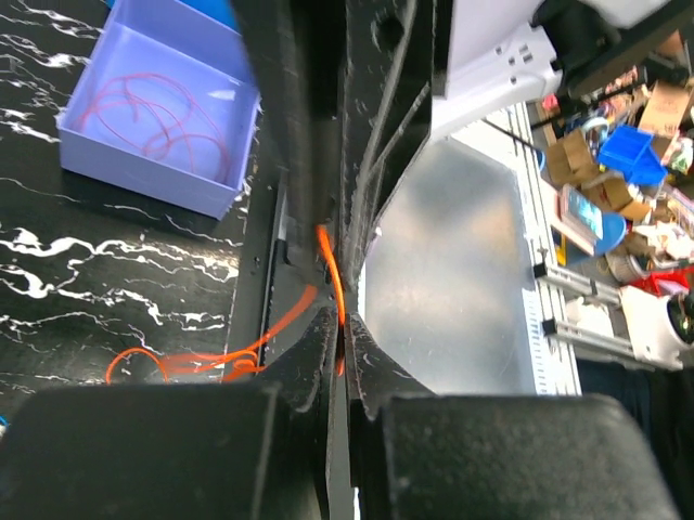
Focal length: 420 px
To get the blue bin at pixel (627,152) over to the lilac tray at pixel (155,42), would it have to move closer to the camera or farther from the camera? Closer.
The blue bin at pixel (627,152) doesn't move. Which way, right or left, does the lilac tray at pixel (155,42) need to travel in the image to reach it? Right.
